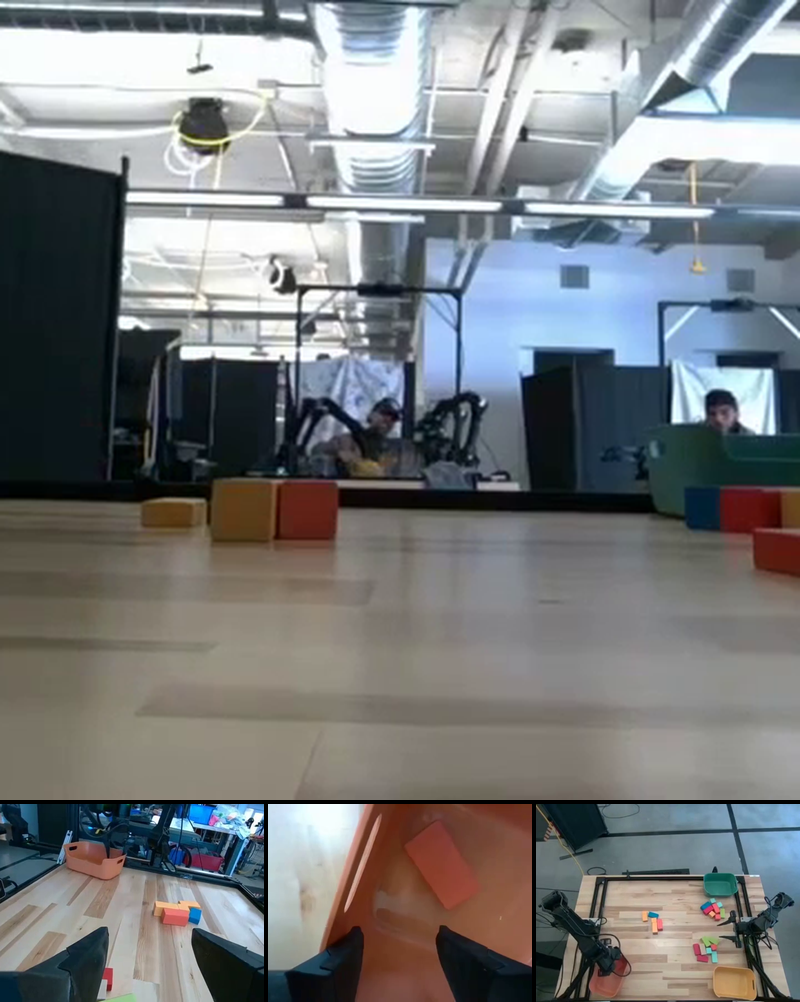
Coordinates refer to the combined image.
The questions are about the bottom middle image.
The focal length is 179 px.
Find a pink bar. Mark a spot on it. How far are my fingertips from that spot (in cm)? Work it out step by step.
Where the fingertips would meet: at (399, 935), depth: about 11.0 cm
Pink bar: at (442, 863), depth: about 13.8 cm
Ahead = object depth - fingertip depth = 13.8 - 11.0 = 2.8 cm
Right of the fingertips: about 3.6 cm
Down from the fingertips: about -5.1 cm
Straight-line distance = sqrt(ahead^2 + right^2 + down^2) = sqrt(2.8^2 + 3.6^2 + (-5.1)^2) = 6.8 cm
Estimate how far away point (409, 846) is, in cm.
13.3
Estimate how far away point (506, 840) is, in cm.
13.7
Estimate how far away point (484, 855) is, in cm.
14.1
